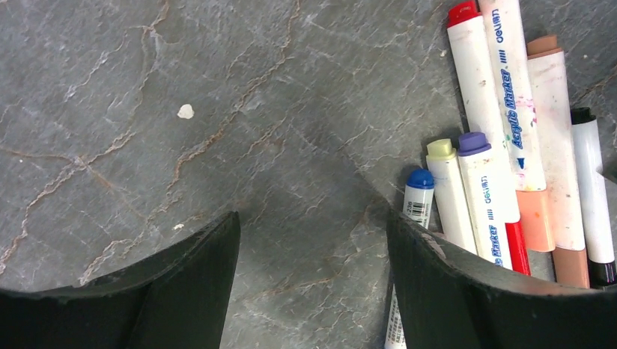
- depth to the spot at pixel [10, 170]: 15.4 cm
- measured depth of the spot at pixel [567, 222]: 13.6 cm
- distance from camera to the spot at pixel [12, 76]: 14.3 cm
